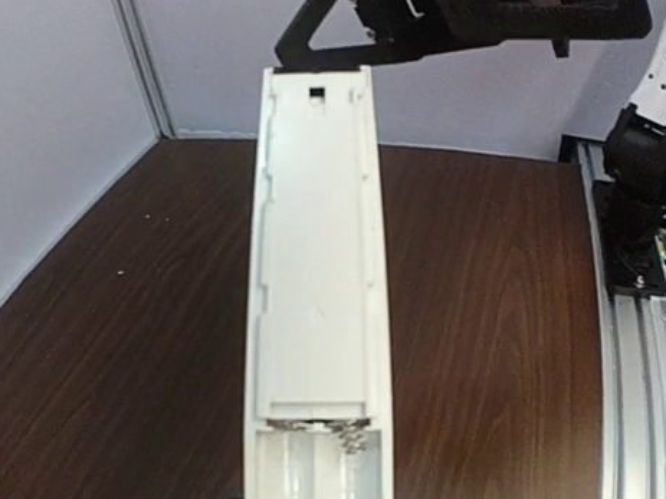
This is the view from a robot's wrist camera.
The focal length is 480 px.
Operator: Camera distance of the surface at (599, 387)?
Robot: 0.367 meters
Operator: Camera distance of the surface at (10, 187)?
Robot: 0.583 meters
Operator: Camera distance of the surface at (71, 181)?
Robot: 0.697 meters
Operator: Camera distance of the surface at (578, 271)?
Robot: 0.472 meters
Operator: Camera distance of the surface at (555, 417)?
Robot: 0.354 meters
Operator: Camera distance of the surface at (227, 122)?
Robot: 0.865 meters
